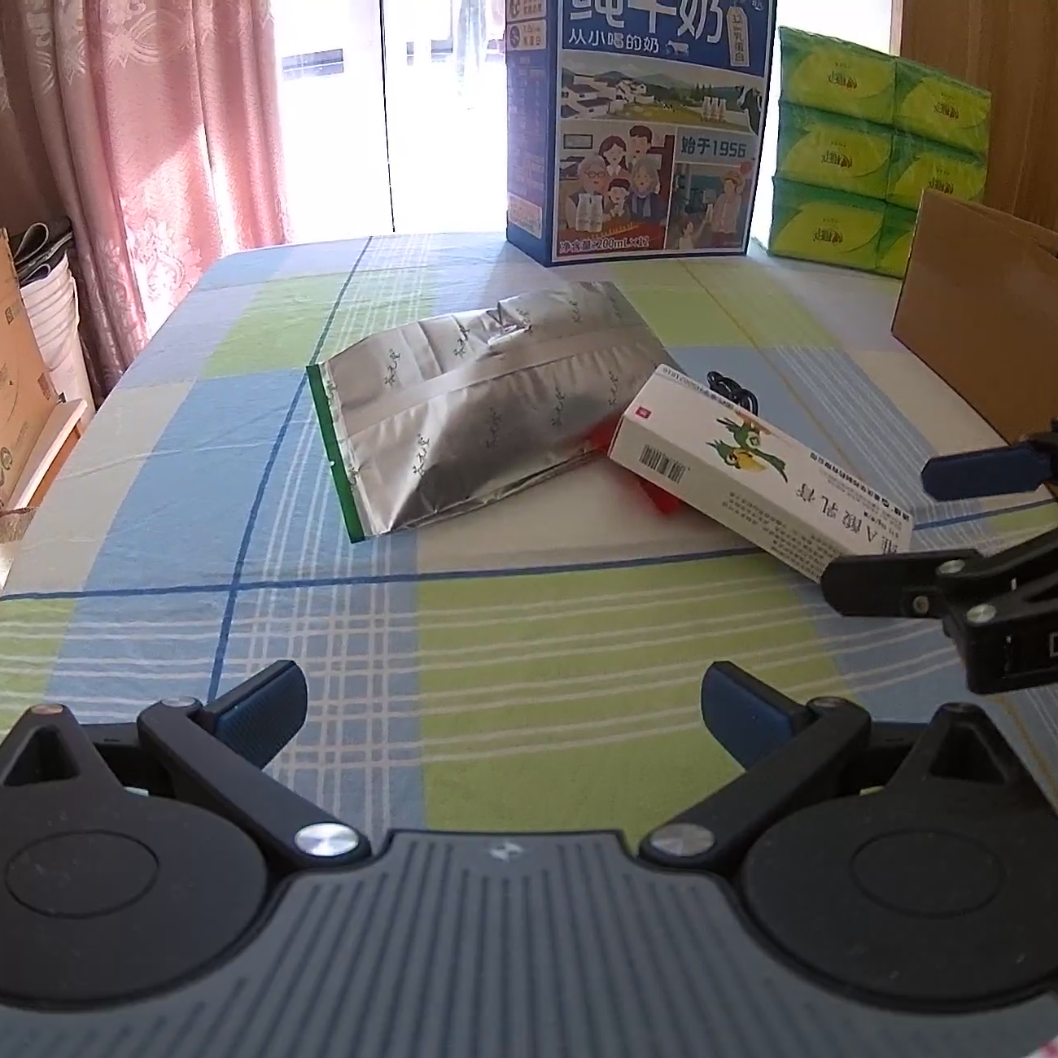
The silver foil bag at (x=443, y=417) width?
Best guess: 78 millimetres.

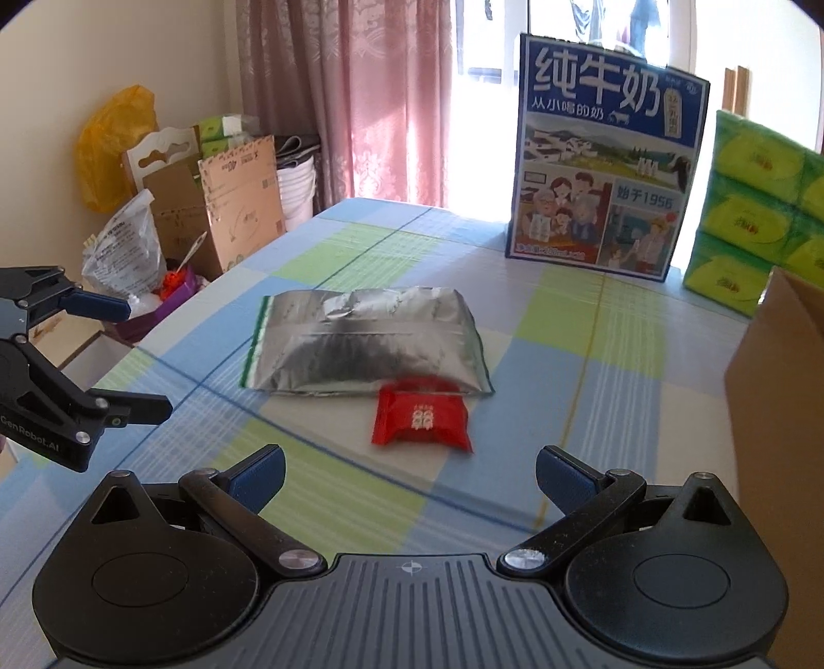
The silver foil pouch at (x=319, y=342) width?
Best guess: 77 millimetres.

